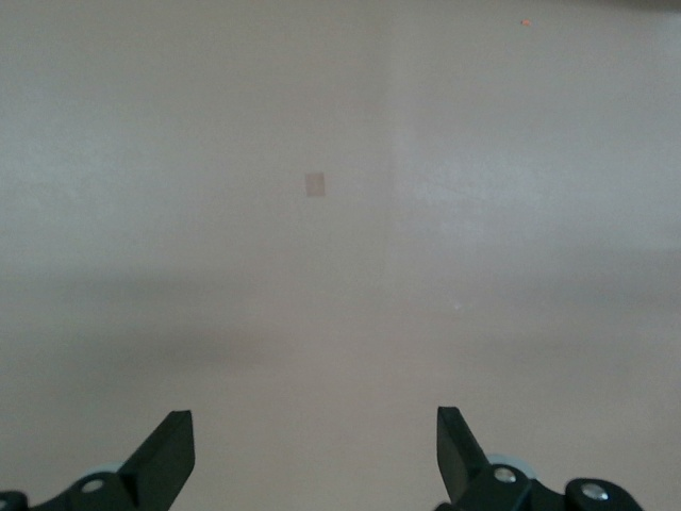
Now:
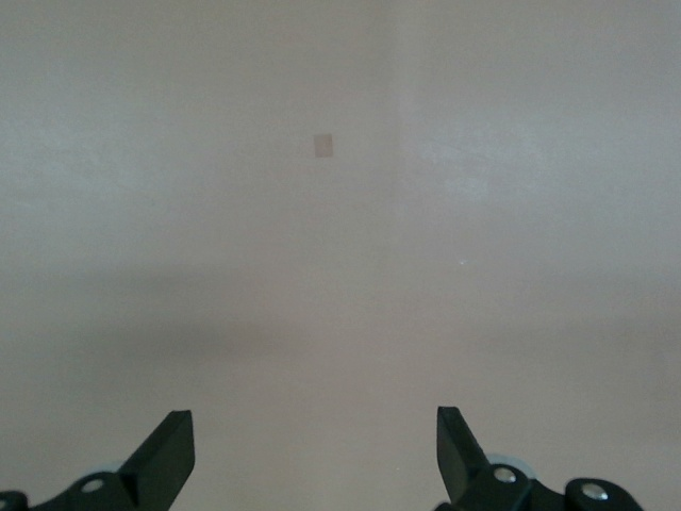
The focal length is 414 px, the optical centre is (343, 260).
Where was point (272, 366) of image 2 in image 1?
[257, 414]
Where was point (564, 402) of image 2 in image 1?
[561, 452]
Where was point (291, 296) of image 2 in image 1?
[278, 340]
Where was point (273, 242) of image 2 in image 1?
[261, 283]
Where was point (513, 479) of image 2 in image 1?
on the gripper
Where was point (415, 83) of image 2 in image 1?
[410, 123]
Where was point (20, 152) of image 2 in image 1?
out of view
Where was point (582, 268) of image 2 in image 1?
[579, 314]
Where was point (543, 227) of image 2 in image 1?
[539, 271]
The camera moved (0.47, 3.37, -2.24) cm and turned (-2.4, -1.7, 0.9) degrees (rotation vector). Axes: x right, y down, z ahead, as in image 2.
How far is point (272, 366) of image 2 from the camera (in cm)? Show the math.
In image 1: (257, 414)
Lens distortion: small
Without the rotation = (257, 414) rotated by (2.4, 1.7, -0.9) degrees = (273, 395)
Shift in y = 395 − 366 = 29 px
Pixels from centre = 395 − 260 = 135 px
Depth = (focal length × move down − pixels from centre × move ahead) / shift = (414 × 3.37 − 135 × (-2.24)) / 29 = (1395.18 − (-302.4)) / 29 = 1697.58 / 29 = 58.5 cm
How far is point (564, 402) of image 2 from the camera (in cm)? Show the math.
In image 1: (561, 452)
Lens distortion: small
Without the rotation = (561, 452) rotated by (2.4, 1.7, -0.9) degrees = (576, 431)
Shift in y = 431 − 402 = 29 px
Pixels from centre = 431 − 260 = 171 px
Depth = (focal length × move down − pixels from centre × move ahead) / shift = (414 × 3.37 − 171 × (-2.24)) / 29 = (1395.18 − (-383.04)) / 29 = 1778.22 / 29 = 61.3 cm
